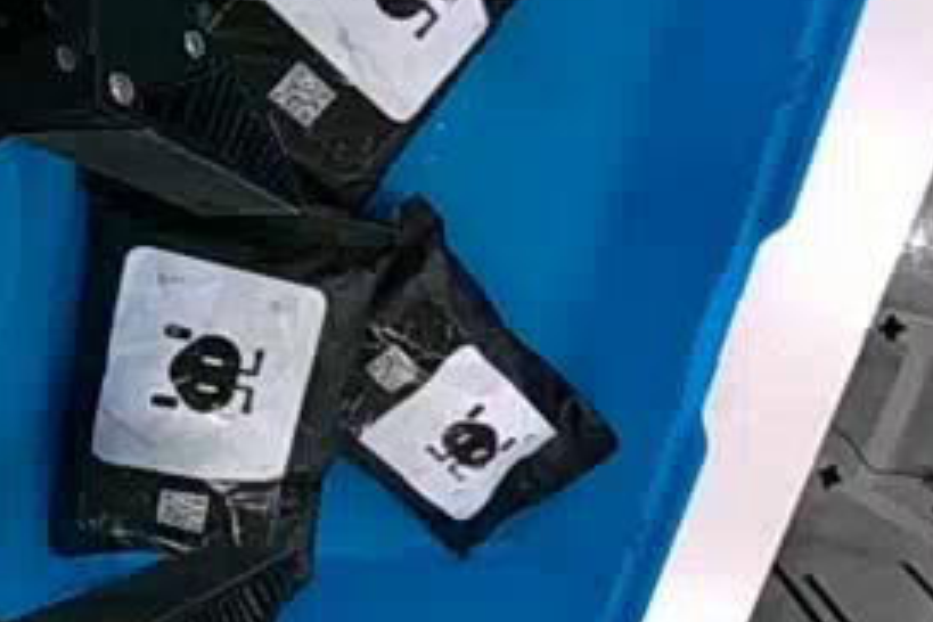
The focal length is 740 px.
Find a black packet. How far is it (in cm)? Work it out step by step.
Position in the image: (469, 425)
Edge pixels: (351, 457), (508, 330)
Apparent size = √((508 - 351)² + (457 - 330)²) = 202 px
Physical size ≈ 7.4 cm
Distance from the camera = focal length × physical size / apparent size = 740 × 7.4 / 202 = 27.1 cm
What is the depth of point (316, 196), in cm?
23.1
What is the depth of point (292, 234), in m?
0.206
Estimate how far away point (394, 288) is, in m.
0.243
